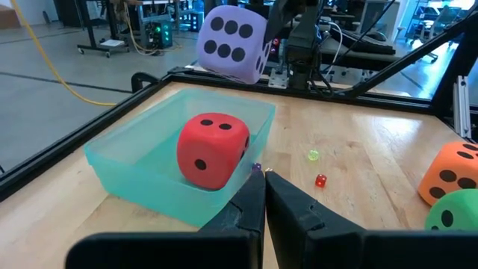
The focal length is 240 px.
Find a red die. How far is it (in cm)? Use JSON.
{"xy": [213, 142], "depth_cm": 29.5}
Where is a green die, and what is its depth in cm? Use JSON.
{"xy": [453, 211], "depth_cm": 24.4}
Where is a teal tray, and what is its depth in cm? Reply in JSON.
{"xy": [130, 154], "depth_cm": 37.5}
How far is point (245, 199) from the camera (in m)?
0.08
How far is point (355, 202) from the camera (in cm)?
33.4
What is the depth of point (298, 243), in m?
0.06
